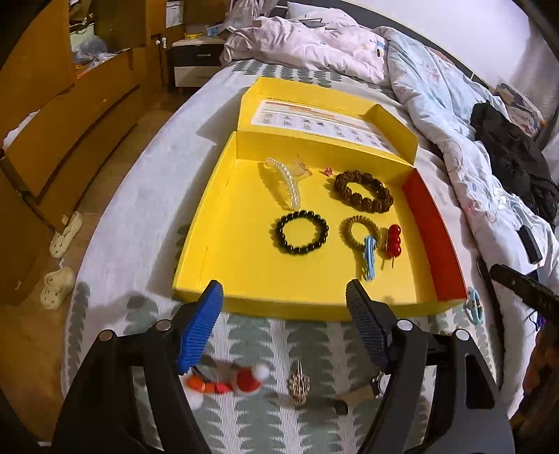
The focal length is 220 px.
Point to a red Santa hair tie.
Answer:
(246, 379)

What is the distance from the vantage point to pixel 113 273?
209 mm

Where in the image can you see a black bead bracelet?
(302, 232)

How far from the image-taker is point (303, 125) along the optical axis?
35.2 cm

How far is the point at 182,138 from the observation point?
0.35 m

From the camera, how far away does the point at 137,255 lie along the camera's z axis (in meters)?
0.23

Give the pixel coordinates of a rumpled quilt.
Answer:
(454, 115)

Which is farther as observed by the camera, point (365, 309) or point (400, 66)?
point (400, 66)

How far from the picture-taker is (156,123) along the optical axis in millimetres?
1045

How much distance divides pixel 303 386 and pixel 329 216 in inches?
8.59

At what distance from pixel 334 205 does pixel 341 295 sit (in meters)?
0.14

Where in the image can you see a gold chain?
[298, 384]

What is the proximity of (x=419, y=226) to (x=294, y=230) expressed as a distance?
216 millimetres

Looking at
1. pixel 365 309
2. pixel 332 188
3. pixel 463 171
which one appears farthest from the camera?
pixel 463 171

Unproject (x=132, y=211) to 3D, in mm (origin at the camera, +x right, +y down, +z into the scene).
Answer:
(-214, -24, 260)

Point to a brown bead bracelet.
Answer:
(363, 190)

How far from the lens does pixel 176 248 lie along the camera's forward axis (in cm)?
23.6

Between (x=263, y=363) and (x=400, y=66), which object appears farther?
(x=400, y=66)

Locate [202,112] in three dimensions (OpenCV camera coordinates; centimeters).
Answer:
(-17.3, -25.5, 40.9)

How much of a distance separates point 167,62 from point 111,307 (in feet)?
5.33

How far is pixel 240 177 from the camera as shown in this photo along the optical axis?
321 mm

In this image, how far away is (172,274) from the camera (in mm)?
219

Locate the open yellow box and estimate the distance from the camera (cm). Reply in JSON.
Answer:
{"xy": [196, 265], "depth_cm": 20.8}
